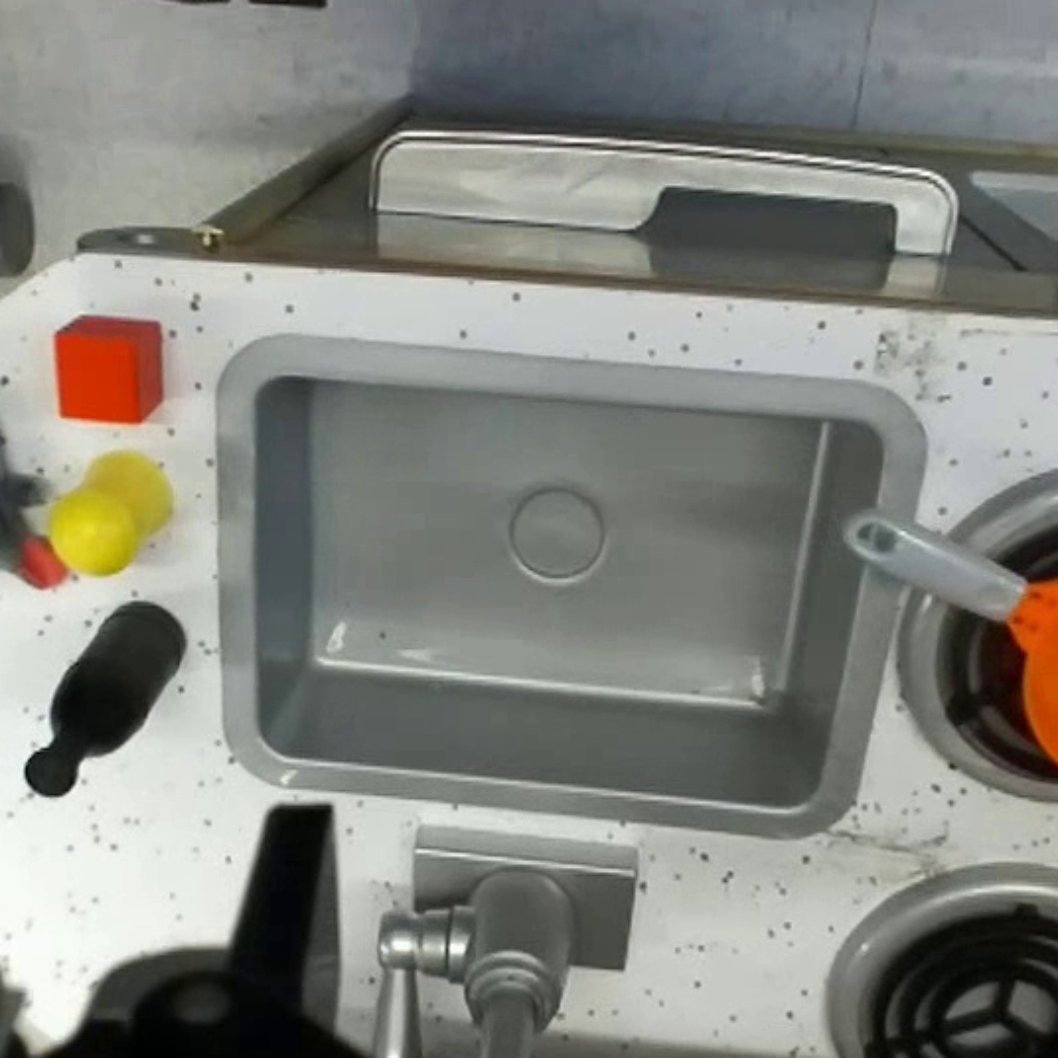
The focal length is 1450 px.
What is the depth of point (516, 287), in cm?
49.2
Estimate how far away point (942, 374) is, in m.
0.491
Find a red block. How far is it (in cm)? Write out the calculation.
Pixel: (109, 387)
Opposite edges: (56, 370), (160, 370)
Span in pixels = 160 - 56 = 104 px
Real span ≈ 3.5 cm
Distance = focal length * real span / span in pixels = 1450 * 3.5 / 104 = 48.8 cm
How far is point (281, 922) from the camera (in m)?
0.128
